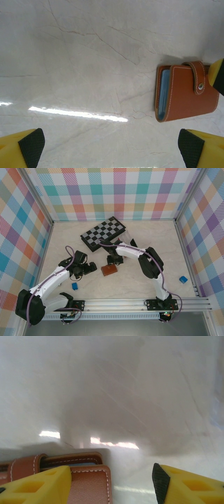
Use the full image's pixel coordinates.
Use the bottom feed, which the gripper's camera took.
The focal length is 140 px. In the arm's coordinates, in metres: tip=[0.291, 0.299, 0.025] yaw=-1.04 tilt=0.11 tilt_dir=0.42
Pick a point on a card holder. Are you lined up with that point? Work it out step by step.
Card holder: at (89, 484)
Where the gripper would land: (112, 469)
Offset right in the image ≈ -0.016 m
Offset up in the image ≈ -0.010 m
Image right, in the arm's axes = (cos(yaw), sin(yaw)) = (cos(-1.04), sin(-1.04)) = (0.506, -0.862)
Image up, in the arm's axes = (-sin(yaw), cos(yaw)) = (0.862, 0.506)
Move = offset right × image right + offset up × image up = -0.016 × (0.506, -0.862) + (-0.010) × (0.862, 0.506) = (-0.017, 0.009) m
Goal = tip + move = (0.291, 0.299) + (-0.017, 0.009) = (0.274, 0.308) m
Distance to move = √((-0.017)² + 0.009²) = 0.019 m
Lined up (within 0.02 m)? 0.019 < 0.02, so yes
